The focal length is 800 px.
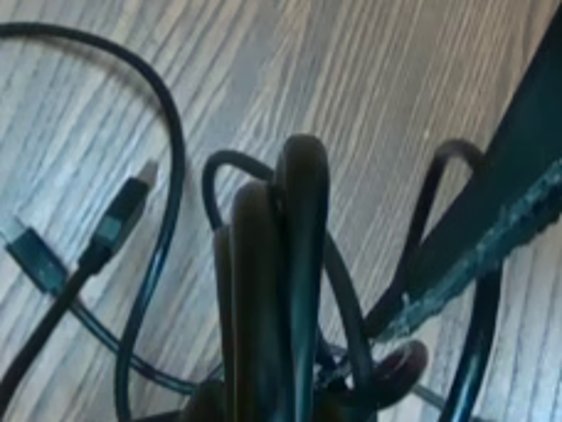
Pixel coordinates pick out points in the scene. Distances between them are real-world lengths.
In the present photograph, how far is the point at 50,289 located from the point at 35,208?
0.108 ft

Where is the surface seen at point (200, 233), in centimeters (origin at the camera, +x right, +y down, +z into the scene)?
(-3.3, 0.8, 32.8)

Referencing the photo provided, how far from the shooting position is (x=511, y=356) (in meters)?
0.338

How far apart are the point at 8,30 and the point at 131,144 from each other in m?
0.070

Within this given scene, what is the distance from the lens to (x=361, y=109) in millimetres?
345

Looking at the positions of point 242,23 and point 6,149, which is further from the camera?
point 242,23

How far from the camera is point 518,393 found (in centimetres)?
33.6

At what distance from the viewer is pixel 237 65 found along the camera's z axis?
341mm

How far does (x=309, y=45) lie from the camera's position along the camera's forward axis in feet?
1.136

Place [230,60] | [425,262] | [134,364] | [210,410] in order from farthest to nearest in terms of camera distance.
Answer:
[230,60]
[134,364]
[425,262]
[210,410]

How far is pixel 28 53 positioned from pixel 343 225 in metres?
0.150

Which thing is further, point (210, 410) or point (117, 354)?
point (117, 354)

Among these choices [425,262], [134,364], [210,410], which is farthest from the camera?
[134,364]

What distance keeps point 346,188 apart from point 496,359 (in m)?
0.093

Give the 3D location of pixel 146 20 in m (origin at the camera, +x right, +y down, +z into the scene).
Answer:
(-0.058, -0.082, 0.338)

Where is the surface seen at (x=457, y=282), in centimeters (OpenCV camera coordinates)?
(3.0, 1.2, 13.9)

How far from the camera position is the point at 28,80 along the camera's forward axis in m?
0.328

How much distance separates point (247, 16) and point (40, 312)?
0.492 feet

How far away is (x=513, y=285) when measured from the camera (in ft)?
1.124

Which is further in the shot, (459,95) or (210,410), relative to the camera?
(459,95)

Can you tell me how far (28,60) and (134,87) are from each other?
0.045 m

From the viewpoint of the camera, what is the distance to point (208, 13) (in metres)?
0.342

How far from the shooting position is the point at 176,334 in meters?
0.321
